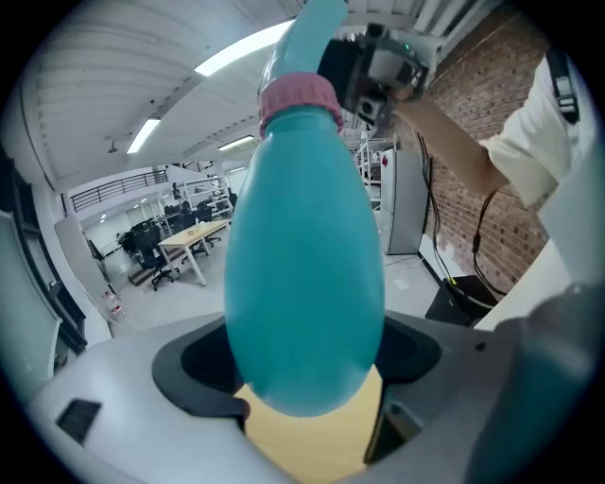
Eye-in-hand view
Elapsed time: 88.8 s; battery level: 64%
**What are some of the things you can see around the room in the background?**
Table, office chairs, ceiling lights, railing

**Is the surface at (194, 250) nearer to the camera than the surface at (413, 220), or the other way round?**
the surface at (413, 220)

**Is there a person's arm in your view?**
Yes, on the right

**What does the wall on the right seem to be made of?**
Brick

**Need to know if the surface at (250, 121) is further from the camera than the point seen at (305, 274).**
yes

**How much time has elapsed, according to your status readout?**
88.8 s

